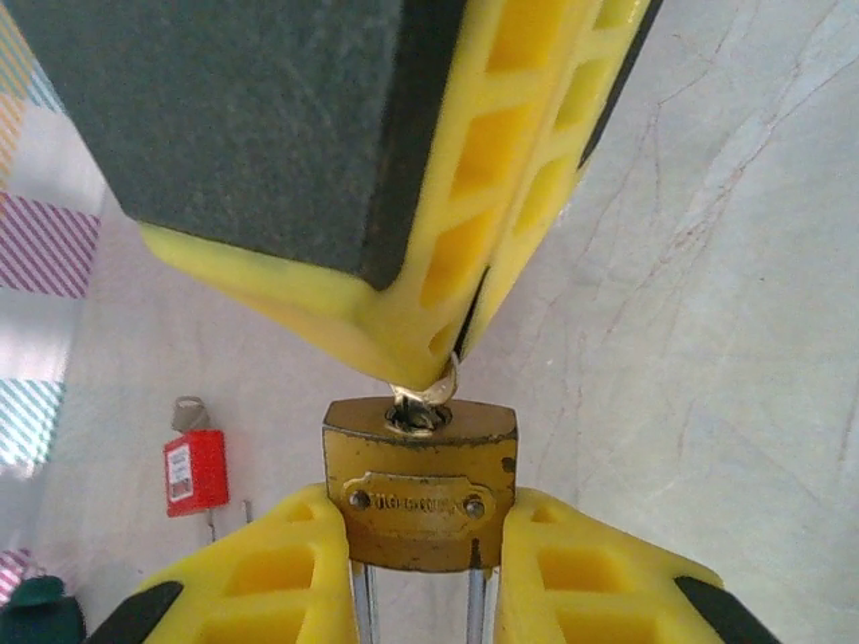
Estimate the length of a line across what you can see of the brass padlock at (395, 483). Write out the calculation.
Physical size ≈ 2.9 cm
Opposite edges: (326, 481), (515, 489)
Apparent size = √((515 − 326)² + (489 − 481)²) = 189 px
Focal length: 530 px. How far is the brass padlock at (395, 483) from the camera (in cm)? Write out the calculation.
Depth = focal length × physical size / apparent size = 530 × 2.9 / 189 = 8.1 cm
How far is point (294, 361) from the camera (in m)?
0.290
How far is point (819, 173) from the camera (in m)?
0.146
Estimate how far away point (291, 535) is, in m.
0.073
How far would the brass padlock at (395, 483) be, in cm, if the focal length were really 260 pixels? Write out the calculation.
Depth = focal length × physical size / apparent size = 260 × 2.9 / 189 = 4.0 cm
